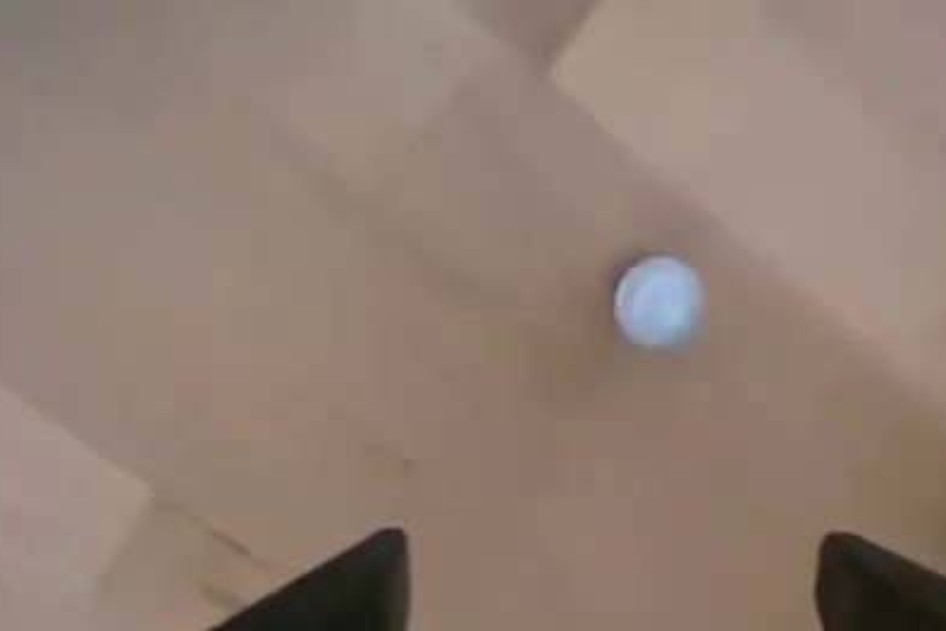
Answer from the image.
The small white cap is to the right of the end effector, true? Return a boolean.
true
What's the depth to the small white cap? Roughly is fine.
6 inches
